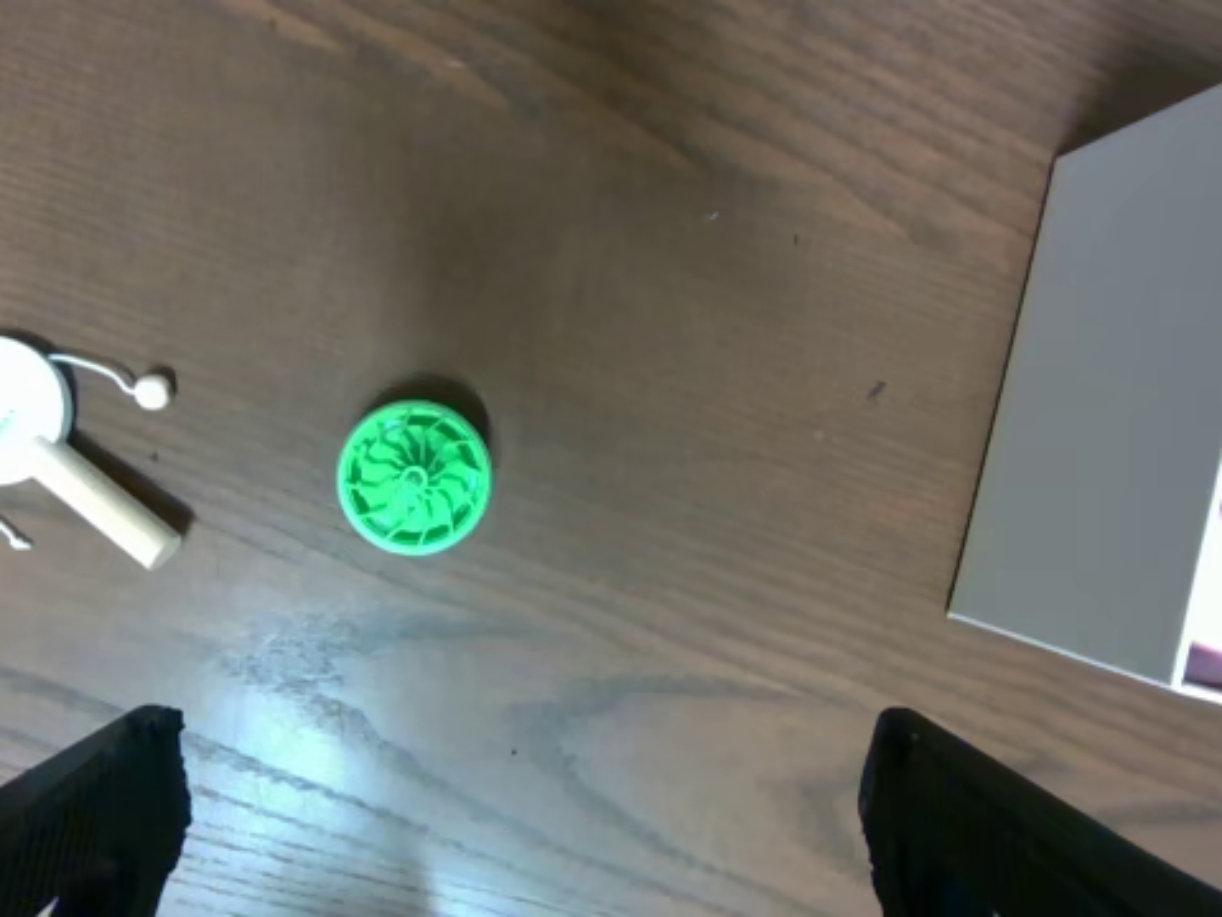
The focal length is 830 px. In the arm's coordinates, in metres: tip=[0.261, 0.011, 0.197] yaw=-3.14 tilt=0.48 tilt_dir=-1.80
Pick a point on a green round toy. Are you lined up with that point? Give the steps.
Green round toy: pixel (413, 467)
Where the gripper would land: (441, 555)
Offset right in the image ≈ -0.010 m
Offset up in the image ≈ 0.032 m
Image right, in the arm's axes = (cos(yaw), sin(yaw)) = (cos(-3.14), sin(-3.14)) = (-1.000, -0.002)
Image up, in the arm's axes = (-sin(yaw), cos(yaw)) = (0.002, -1.000)
Move = offset right × image right + offset up × image up = -0.010 × (-1.000, -0.002) + 0.032 × (0.002, -1.000) = (0.010, -0.032) m
New position = tip + move = (0.261, 0.011) + (0.010, -0.032) = (0.271, -0.021) m
Distance to move = √(0.010² + (-0.032)²) = 0.034 m
Lined up (within 0.02 m)? 0.034 ≥ 0.02, so no
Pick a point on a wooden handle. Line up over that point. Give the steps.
Wooden handle: pixel (67, 475)
Where the gripper would land: (441, 555)
Offset right in the image ≈ -0.126 m
Offset up in the image ≈ 0.029 m
Image right, in the arm's axes = (cos(yaw), sin(yaw)) = (cos(-3.14), sin(-3.14)) = (-1.000, -0.002)
Image up, in the arm's axes = (-sin(yaw), cos(yaw)) = (0.002, -1.000)
Move = offset right × image right + offset up × image up = -0.126 × (-1.000, -0.002) + 0.029 × (0.002, -1.000) = (0.126, -0.029) m
New position = tip + move = (0.261, 0.011) + (0.126, -0.029) = (0.387, -0.018) m
Distance to move = √(0.126² + (-0.029)²) = 0.129 m
Lined up to begin with (within 0.02 m)? 0.129 ≥ 0.02, so no
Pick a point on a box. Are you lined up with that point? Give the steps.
Box: pixel (1172, 199)
Where the gripper would land: (441, 555)
Offset right in the image ≈ 0.231 m
Offset up in the image ≈ 0.121 m
Image right, in the arm's axes = (cos(yaw), sin(yaw)) = (cos(-3.14), sin(-3.14)) = (-1.000, -0.002)
Image up, in the arm's axes = (-sin(yaw), cos(yaw)) = (0.002, -1.000)
Move = offset right × image right + offset up × image up = 0.231 × (-1.000, -0.002) + 0.121 × (0.002, -1.000) = (-0.231, -0.121) m
New position = tip + move = (0.261, 0.011) + (-0.231, -0.121) = (0.030, -0.110) m
Distance to move = √((-0.231)² + (-0.121)²) = 0.261 m
Lined up (within 0.02 m)? 0.261 ≥ 0.02, so no
